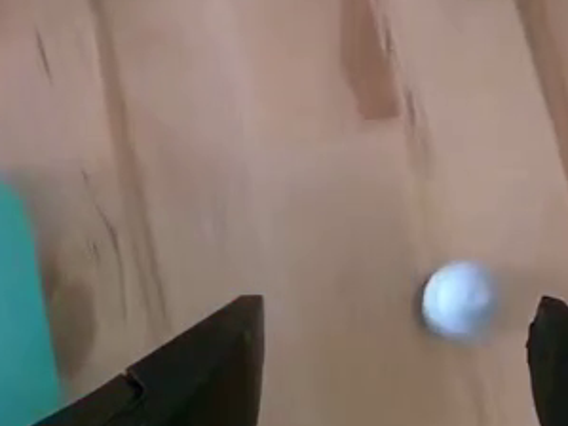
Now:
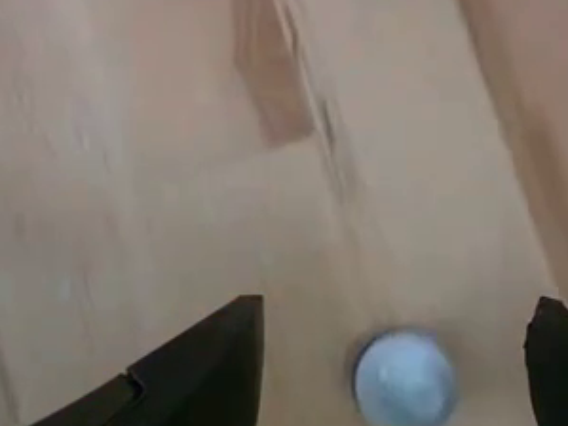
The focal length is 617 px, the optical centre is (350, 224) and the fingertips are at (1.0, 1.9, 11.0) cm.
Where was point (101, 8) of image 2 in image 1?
[242, 14]
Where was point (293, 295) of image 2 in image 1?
[374, 239]
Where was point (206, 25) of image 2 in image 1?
[319, 26]
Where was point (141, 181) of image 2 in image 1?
[265, 144]
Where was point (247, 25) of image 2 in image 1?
[351, 25]
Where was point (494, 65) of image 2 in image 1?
[548, 67]
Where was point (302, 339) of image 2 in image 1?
[380, 274]
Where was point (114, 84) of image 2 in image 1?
[249, 72]
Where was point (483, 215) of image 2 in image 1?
[531, 186]
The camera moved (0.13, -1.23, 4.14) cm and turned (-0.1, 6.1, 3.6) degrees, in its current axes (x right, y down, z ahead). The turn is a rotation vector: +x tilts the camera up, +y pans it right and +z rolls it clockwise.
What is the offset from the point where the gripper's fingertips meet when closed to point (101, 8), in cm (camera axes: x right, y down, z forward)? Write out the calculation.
Same point in image 1: (242, 14)
Lens distortion: small
Without the rotation = (242, 14) rotated by (0.1, -6.1, -3.6) degrees = (159, 17)
Disparity in x = 159 - 101 = 58 px
Pixels from centre = 159 - 350 = -191 px
Depth = (focal length * move right - pixels from centre * move ahead) / disparity = (617 * 0.13 - (-191) * 4.14) / 58 = (80.21 - (-790.74)) / 58 = 870.95 / 58 = 15.0 cm
Right of the camera = (x - centre x) * depth / focal length = (101 - 350) * 15.0 / 617 = -6.1 cm
Down from the camera = (y - centre y) * depth / focal length = (8 - 224) * 15.0 / 617 = -5.3 cm
Offset = (right, down, depth) - fingertips = (-6.1, -5.3, 15.0) - (1.0, 1.9, 11.0) = (-7.1, -7.2, 4.0) cm
Between the fingers? no
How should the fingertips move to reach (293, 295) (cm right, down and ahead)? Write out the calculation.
Same point in image 1: (374, 239)
Lens distortion: small
Without the rotation = (374, 239) rotated by (0.1, -6.1, -3.6) degrees = (309, 238)
Disparity in y = 238 - 295 = -57 px
Pixels from centre = 238 - 224 = 14 px
Depth = (focal length * move down - pixels from centre * move ahead) / disparity = (617 * (-1.23) - 14 * 4.14) / (-57) = (-758.91 - 57.96) / (-57) = -816.87 / (-57) = 14.3 cm
Right of the camera = (x - centre x) * depth / focal length = (293 - 350) * 14.3 / 617 = -1.3 cm
Down from the camera = (y - centre y) * depth / focal length = (295 - 224) * 14.3 / 617 = 1.6 cm
Offset = (right, down, depth) - fingertips = (-1.3, 1.6, 14.3) - (1.0, 1.9, 11.0) = (-2.3, -0.3, 3.3) cm
Between the fingers? no
